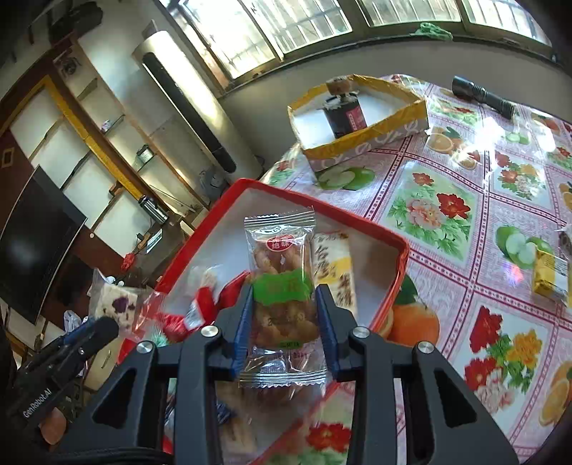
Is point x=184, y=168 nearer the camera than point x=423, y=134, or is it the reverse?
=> Point x=423, y=134.
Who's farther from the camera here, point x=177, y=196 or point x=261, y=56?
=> Point x=177, y=196.
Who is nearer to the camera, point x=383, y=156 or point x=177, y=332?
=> Point x=177, y=332.
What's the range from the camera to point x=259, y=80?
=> 4.4 ft.
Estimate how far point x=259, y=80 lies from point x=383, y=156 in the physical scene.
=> 5.1 ft.
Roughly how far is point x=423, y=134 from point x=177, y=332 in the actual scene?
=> 1.2 ft.
